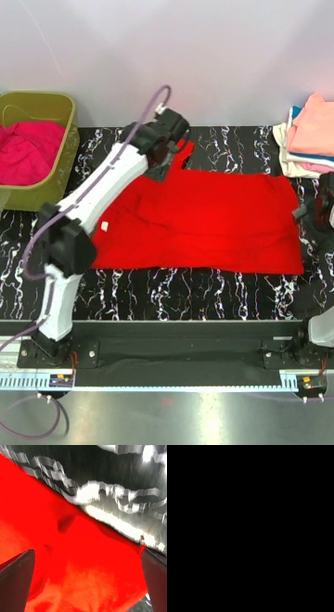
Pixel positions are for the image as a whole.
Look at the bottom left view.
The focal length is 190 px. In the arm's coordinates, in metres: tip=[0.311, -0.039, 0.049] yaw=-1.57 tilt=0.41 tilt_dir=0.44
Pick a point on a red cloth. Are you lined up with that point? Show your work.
Red cloth: at (6, 518)
Where the gripper would land: (95, 529)
Error right in the image ≈ -0.093 m
Error up in the image ≈ 0.006 m
Image right, in the arm's axes = (cos(yaw), sin(yaw)) = (cos(-1.57), sin(-1.57)) = (0.001, -1.000)
Image up, in the arm's axes = (-sin(yaw), cos(yaw)) = (1.000, 0.001)
Move = error right · image right + error up · image up = -0.093 · (0.001, -1.000) + 0.006 · (1.000, 0.001) = (0.006, 0.093) m
Target = tip + move = (0.311, -0.039) + (0.006, 0.093) = (0.317, 0.054) m
Distance to move = √(0.006² + 0.093²) = 0.093 m
Lined up (within 0.02 m)? 0.093 ≥ 0.02, so no
